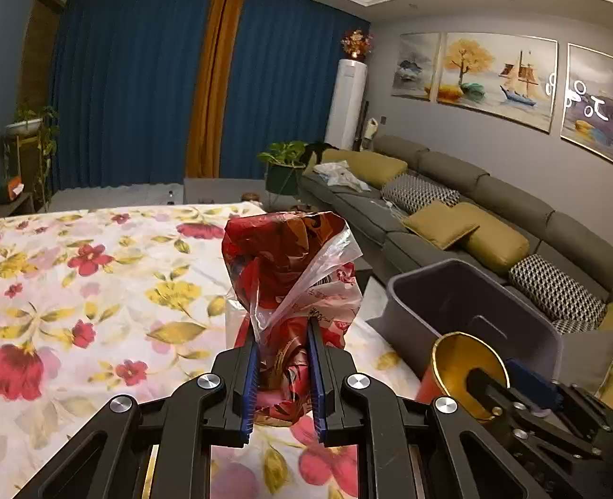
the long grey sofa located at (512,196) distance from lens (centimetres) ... 163
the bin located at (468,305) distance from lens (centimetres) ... 41
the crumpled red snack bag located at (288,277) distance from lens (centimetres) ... 11
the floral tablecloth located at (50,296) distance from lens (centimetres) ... 23
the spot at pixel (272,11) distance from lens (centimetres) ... 241
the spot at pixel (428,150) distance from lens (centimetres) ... 241
